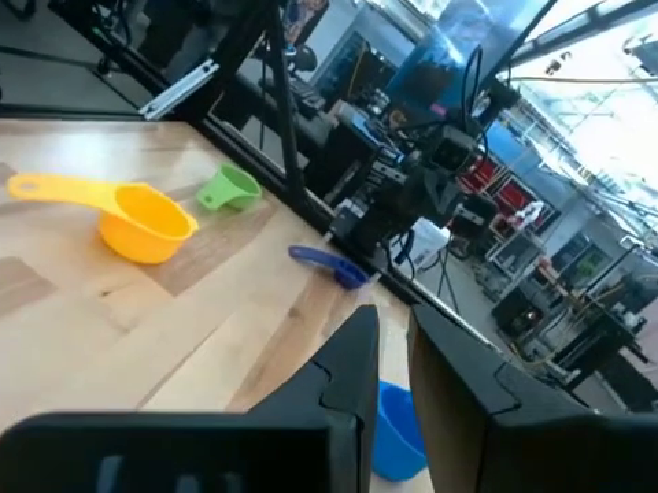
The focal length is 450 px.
To line up with the glossy yellow cup located at (141, 232), the gripper must shift left.
To line up with the blue cup located at (399, 452), the gripper must shift right.
The fingertips would draw even with the glossy yellow cup located at (141, 232) after a forward move of 24.0 cm.
Ignoring sideways offset, the blue cup located at (399, 452) is ahead of the fingertips along the approach axis by 19.0 cm.
